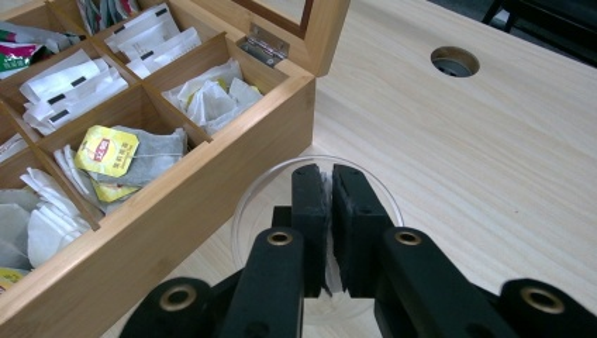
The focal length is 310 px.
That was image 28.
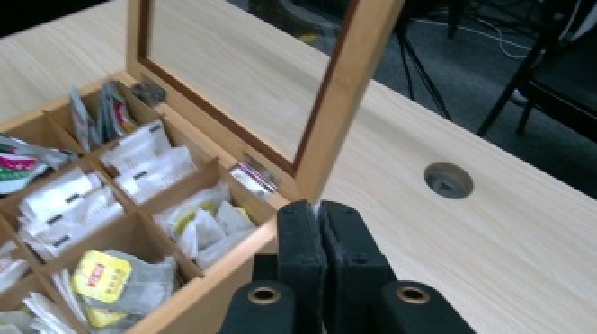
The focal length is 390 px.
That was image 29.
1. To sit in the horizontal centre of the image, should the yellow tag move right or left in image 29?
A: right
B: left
A
